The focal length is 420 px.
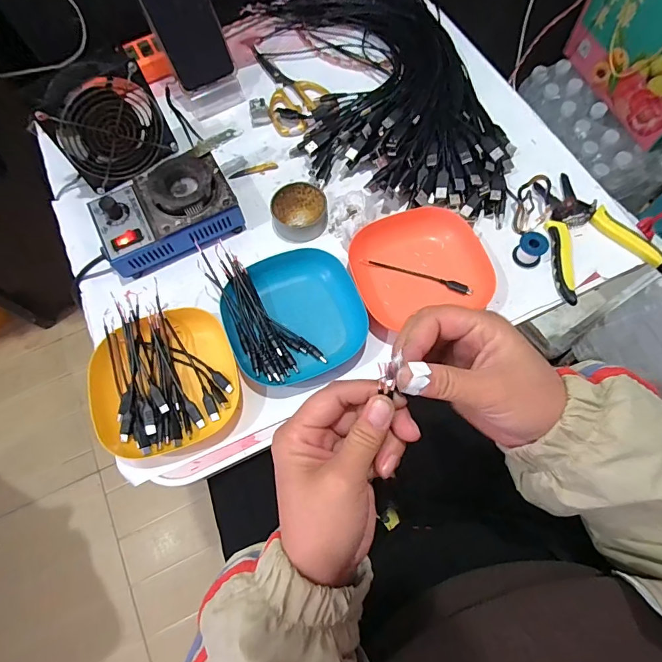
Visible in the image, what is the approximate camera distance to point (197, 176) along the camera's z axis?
0.469 m

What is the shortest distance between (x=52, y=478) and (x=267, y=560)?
915 mm

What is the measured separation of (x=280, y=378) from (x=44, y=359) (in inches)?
34.16

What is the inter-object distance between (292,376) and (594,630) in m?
0.297

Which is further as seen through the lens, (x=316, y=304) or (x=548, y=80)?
(x=548, y=80)

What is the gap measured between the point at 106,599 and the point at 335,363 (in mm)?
771

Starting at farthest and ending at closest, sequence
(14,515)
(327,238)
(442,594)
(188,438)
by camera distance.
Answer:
(14,515) > (327,238) > (188,438) > (442,594)

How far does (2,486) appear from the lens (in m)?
0.897

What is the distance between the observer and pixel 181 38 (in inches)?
21.11

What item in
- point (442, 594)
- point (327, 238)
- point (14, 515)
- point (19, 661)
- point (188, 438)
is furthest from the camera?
point (14, 515)

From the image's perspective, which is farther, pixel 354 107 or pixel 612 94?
pixel 612 94

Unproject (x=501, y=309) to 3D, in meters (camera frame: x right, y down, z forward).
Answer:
(0.182, -0.022, 0.442)

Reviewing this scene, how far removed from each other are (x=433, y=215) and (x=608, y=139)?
692 mm

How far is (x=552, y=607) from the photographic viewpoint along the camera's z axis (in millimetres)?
239

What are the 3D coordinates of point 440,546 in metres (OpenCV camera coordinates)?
(0.102, 0.202, 0.381)

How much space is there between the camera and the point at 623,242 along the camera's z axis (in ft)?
1.508

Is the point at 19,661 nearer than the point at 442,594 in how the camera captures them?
No

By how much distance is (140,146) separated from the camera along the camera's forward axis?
1.705 ft

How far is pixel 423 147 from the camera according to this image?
1.606 feet

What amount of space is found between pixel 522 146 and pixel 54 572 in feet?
3.668

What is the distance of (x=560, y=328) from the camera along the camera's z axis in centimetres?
94.7

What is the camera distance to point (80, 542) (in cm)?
85.7

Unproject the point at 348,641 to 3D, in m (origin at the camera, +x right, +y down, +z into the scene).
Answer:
(0.010, 0.182, 0.236)
